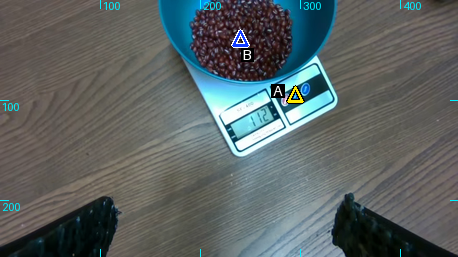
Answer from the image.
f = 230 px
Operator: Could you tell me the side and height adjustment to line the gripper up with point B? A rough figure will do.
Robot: Right by 11 millimetres, up by 49 millimetres
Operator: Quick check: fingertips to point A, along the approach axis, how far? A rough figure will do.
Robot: 212 millimetres
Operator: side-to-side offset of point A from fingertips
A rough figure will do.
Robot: Right by 82 millimetres
